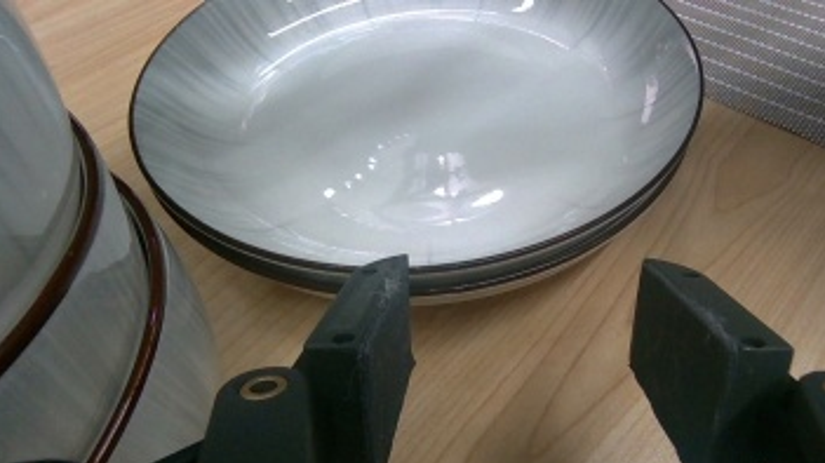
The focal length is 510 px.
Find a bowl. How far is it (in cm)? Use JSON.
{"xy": [457, 135], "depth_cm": 18.6}
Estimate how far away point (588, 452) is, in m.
0.132
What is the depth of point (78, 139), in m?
0.081
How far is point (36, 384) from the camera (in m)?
0.060
